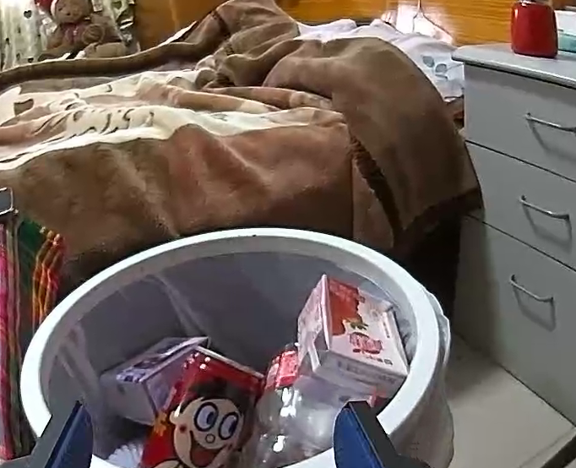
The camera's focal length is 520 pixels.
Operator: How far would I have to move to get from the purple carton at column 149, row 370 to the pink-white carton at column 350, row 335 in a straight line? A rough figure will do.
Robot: 0.14 metres
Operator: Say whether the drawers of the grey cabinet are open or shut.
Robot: shut
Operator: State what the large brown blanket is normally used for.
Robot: keeping warm in bed
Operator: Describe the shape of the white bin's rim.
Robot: round ring
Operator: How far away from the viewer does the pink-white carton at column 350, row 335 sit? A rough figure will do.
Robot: 0.27 metres
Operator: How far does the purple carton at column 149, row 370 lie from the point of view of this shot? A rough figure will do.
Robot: 0.33 metres
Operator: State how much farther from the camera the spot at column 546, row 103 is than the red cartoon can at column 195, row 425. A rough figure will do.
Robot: 0.42 metres
